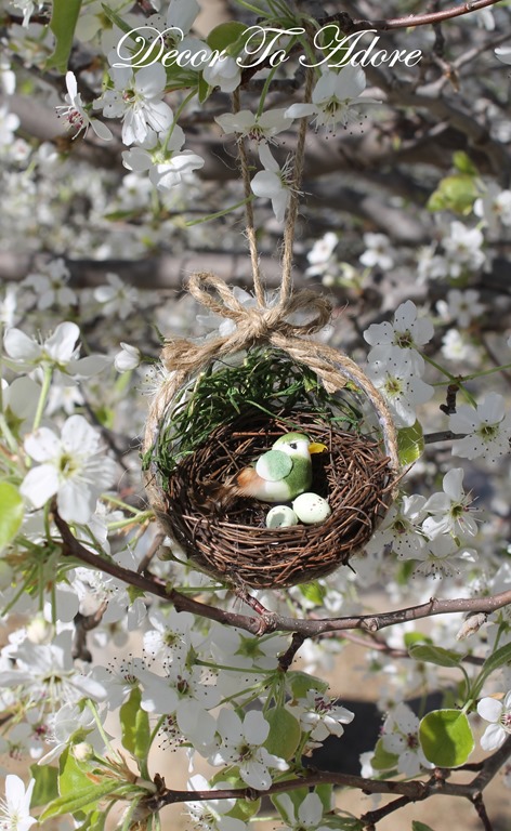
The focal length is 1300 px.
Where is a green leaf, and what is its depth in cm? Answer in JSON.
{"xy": [135, 726], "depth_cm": 40.3}
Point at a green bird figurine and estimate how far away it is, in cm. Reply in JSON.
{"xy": [278, 471], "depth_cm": 47.6}
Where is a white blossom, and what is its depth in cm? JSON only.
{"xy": [139, 102], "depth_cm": 40.6}
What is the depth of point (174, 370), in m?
0.422
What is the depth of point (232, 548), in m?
0.427
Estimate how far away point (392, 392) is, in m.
0.430
